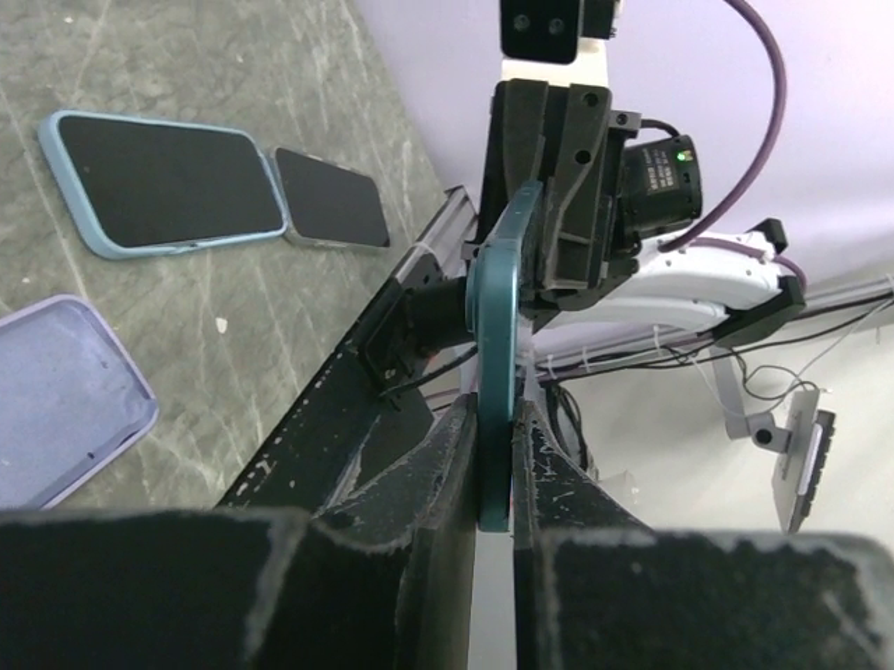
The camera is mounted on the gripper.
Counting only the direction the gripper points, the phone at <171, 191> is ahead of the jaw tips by 7.9 inches.
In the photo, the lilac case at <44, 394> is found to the left of the gripper.
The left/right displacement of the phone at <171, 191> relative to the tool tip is 7.9 inches left.
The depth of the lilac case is 10.4 inches.
